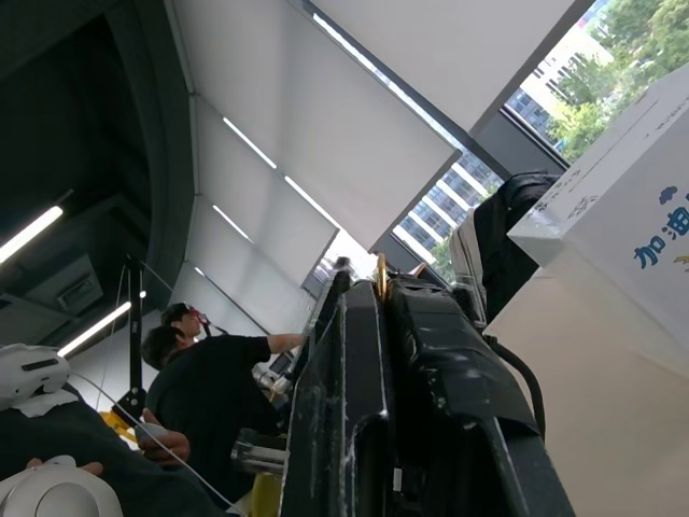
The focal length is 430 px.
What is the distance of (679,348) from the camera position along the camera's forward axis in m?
0.221

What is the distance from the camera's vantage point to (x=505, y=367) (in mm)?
66

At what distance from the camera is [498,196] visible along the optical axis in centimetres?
101.6

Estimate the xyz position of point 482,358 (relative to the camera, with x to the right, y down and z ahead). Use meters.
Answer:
(0.022, 0.015, 0.063)

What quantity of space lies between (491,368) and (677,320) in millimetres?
215

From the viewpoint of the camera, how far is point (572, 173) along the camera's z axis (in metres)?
0.318

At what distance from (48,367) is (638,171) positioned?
31.15 inches

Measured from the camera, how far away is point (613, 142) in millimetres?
282

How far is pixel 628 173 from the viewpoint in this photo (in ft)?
0.726

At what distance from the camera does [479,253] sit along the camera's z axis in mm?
1152

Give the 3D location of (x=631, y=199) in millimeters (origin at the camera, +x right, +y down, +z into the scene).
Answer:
(154, -31, 220)

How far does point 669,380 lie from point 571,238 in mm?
138

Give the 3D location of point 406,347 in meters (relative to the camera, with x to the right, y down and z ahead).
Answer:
(0.011, 0.014, 0.067)

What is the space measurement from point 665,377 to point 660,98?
7.17 inches

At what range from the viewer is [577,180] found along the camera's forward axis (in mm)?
291

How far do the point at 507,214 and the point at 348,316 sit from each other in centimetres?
100.2

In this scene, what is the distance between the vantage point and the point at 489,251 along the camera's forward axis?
109.8 centimetres
